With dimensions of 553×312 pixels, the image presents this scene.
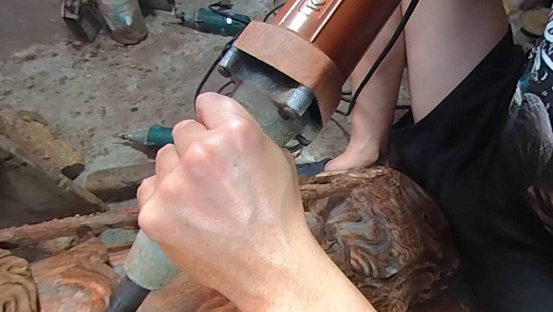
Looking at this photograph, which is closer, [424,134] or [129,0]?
[424,134]

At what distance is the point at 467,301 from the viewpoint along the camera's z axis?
48.8cm

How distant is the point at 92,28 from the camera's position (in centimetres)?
80.5

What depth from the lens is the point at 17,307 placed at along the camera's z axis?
0.565 feet

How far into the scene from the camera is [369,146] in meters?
0.512

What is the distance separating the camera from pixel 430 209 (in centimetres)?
40.7

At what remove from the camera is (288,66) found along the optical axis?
15.8 centimetres

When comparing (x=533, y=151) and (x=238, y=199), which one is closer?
(x=238, y=199)

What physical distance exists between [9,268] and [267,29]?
0.224 meters

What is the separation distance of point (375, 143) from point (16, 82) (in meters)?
0.896

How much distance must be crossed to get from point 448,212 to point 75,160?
696mm

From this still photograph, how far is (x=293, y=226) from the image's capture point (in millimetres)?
157

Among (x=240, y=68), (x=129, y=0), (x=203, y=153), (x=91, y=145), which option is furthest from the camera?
(x=129, y=0)

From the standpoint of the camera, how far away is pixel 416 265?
1.139 ft

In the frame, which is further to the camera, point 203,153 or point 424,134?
point 424,134

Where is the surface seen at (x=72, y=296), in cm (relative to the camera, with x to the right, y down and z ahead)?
(-13.9, 9.6, 19.8)

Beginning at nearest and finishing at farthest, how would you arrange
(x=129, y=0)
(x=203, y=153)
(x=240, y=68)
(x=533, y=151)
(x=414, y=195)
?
(x=203, y=153) < (x=240, y=68) < (x=533, y=151) < (x=414, y=195) < (x=129, y=0)

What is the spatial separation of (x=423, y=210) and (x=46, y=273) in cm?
42.3

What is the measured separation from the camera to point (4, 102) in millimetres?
715

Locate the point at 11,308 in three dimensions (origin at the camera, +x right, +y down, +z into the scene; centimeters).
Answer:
(-15.6, 8.9, 17.0)

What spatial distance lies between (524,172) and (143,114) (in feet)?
2.336

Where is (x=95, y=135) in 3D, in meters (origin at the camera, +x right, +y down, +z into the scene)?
(-0.417, -0.046, 0.666)

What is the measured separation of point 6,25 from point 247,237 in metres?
1.111
